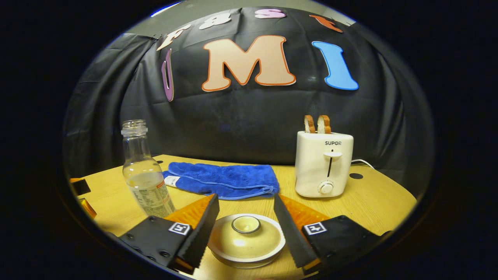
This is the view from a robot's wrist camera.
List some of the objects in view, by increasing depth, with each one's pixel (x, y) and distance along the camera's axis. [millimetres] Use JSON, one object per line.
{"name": "white toaster", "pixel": [323, 161], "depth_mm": 228}
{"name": "bread slice", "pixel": [309, 122], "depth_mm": 307}
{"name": "bread slice", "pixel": [323, 126], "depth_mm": 309}
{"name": "blue towel", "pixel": [234, 182], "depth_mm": 325}
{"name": "orange letter m", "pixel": [267, 50], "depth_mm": 374}
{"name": "purple letter", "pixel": [166, 71], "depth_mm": 442}

